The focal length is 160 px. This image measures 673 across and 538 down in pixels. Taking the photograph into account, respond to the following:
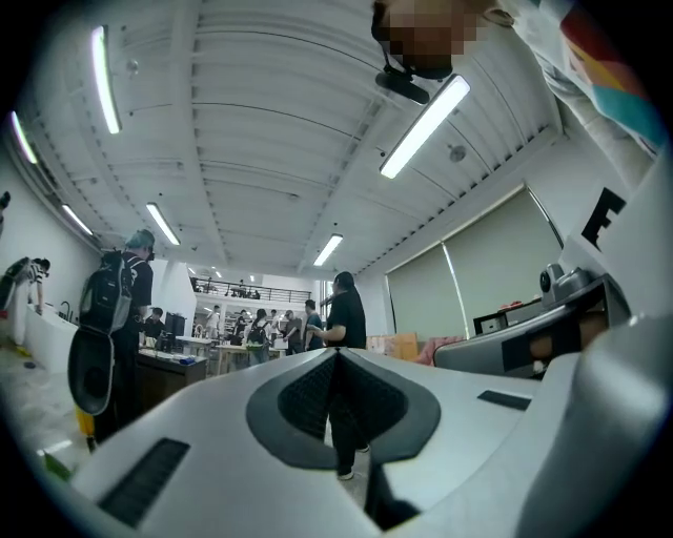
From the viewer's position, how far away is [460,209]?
7.129 feet

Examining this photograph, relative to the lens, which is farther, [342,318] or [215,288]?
[215,288]

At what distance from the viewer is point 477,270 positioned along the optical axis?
2104 mm

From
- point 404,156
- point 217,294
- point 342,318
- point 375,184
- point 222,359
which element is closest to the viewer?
point 342,318

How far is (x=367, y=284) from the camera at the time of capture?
14.921 ft

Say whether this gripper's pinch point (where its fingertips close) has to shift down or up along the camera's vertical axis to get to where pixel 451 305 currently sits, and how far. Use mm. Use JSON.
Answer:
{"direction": "down", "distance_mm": 570}

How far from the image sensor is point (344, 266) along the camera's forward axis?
4476 mm

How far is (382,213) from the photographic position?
2.576 meters

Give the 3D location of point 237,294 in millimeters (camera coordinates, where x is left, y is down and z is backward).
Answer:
(3252, 783, -4753)

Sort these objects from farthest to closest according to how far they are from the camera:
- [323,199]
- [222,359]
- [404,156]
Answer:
[222,359]
[323,199]
[404,156]

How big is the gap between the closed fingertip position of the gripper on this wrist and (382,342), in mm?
2856

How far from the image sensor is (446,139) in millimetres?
1305

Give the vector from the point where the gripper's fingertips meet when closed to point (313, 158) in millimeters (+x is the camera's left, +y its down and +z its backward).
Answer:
(260, -1384, -1517)

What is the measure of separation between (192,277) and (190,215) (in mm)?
3428

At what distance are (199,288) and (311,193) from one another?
5222 millimetres

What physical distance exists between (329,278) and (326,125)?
145.33 inches

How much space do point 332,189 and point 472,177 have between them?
6.992 ft

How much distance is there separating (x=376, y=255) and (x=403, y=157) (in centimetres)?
282.2

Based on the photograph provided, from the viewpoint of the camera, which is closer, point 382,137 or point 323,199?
point 382,137

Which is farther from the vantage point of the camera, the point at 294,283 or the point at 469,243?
the point at 294,283

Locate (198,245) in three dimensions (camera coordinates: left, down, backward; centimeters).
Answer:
(317.5, -60.0, -298.8)

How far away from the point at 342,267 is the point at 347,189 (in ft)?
9.050

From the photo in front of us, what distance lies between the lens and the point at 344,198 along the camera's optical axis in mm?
2126

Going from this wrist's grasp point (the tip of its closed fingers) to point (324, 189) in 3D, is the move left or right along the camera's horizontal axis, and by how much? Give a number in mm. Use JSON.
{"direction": "left", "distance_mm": 162}

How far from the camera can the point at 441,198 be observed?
218.4cm

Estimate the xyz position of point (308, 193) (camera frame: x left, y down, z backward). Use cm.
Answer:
(38.4, -111.3, -213.3)

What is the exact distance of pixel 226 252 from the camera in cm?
343.6
